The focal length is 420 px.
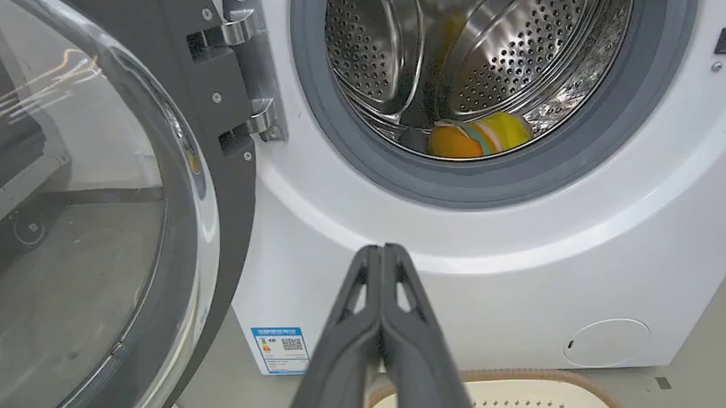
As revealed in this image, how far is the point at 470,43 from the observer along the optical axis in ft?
2.49

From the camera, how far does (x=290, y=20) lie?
1.303 ft

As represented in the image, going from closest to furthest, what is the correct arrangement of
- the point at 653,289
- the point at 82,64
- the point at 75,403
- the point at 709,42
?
the point at 82,64 → the point at 75,403 → the point at 709,42 → the point at 653,289

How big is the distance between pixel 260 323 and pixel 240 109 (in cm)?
31.9

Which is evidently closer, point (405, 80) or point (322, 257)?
point (322, 257)

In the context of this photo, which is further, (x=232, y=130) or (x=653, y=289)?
(x=653, y=289)

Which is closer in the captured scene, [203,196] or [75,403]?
[203,196]

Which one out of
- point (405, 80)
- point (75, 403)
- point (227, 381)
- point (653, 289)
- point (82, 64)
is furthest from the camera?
point (405, 80)

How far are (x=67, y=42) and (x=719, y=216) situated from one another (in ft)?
1.91

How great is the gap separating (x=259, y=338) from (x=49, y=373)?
0.993 feet

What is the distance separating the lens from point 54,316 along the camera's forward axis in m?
0.32

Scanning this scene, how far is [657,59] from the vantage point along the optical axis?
0.38m

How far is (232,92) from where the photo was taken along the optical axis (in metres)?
0.37

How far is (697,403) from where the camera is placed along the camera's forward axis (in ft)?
1.84

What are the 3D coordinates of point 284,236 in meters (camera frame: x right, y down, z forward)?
(-0.090, 0.037, 0.498)

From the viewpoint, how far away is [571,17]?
27.45 inches

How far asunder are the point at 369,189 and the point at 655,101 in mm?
298

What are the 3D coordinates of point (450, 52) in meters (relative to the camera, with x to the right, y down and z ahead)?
(0.155, -0.264, 0.772)

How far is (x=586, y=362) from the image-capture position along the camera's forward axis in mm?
585

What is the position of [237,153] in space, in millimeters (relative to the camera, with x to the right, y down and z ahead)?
(-108, -43, 387)

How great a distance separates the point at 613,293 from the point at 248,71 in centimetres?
48.9

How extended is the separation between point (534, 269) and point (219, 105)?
14.89 inches

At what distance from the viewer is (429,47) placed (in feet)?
2.54
